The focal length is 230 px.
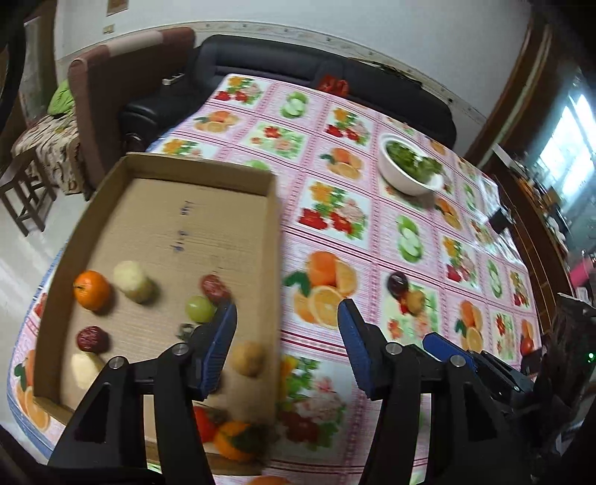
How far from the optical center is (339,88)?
3.394 feet

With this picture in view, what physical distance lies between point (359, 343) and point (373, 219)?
0.855ft

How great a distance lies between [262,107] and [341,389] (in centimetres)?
48.0

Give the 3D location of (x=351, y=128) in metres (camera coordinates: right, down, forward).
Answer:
(0.135, -0.243, 0.424)

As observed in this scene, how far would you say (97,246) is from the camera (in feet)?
0.618

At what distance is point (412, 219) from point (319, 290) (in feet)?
0.723

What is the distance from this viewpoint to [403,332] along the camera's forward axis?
0.732 feet

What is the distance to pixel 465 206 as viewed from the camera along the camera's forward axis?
16.89 inches

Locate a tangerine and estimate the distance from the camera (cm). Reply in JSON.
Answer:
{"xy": [91, 290], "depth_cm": 14.0}

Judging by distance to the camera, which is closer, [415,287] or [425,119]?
[415,287]

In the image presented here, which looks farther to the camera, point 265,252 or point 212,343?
point 265,252

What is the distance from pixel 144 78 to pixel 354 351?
1.535 meters

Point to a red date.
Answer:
(91, 338)

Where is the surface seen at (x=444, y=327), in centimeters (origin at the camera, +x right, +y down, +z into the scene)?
(20.9, 10.9, 23.6)

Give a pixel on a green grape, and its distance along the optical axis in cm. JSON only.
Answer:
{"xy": [200, 309], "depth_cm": 17.2}

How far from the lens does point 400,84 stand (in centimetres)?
107.0

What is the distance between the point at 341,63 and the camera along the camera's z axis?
3.432 feet

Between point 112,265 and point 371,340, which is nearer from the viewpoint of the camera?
point 371,340

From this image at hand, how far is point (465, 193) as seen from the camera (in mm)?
447

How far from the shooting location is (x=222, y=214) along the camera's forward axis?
10.02 inches

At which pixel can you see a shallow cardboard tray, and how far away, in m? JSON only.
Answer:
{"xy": [201, 164], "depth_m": 0.251}
